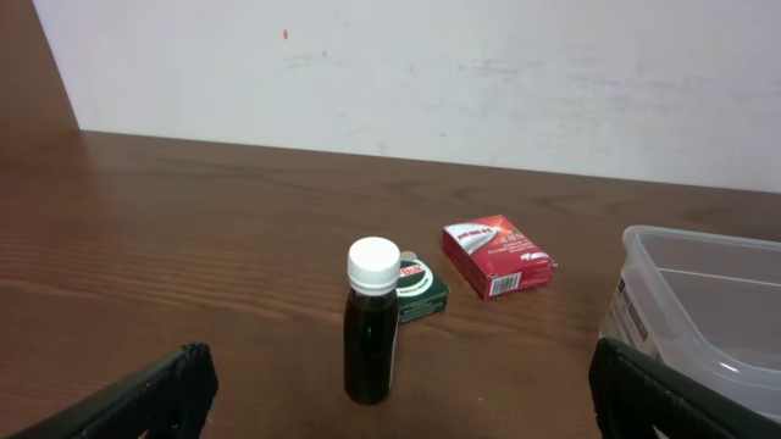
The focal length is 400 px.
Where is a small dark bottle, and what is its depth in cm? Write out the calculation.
Position in the image: (372, 257)
Endpoints: (344, 320), (397, 321)
Span in the image = sqrt((397 - 344)^2 + (321 - 320)^2) = 53 px
Real span: about 3.0 cm
Depth = focal length * real span / span in the image = 400 * 3.0 / 53 = 22.6 cm
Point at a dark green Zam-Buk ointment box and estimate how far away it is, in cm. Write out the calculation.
Position in the image: (421, 290)
Endpoints: (420, 261), (425, 314)
Span in the image = sqrt((425 - 420)^2 + (314 - 261)^2) = 53 px
Real span: about 4.6 cm
Depth = focal length * real span / span in the image = 400 * 4.6 / 53 = 34.7 cm
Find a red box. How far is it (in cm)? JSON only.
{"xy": [500, 261], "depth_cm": 35.3}
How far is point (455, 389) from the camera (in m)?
0.28
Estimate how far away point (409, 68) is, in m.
0.54
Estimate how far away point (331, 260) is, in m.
0.39
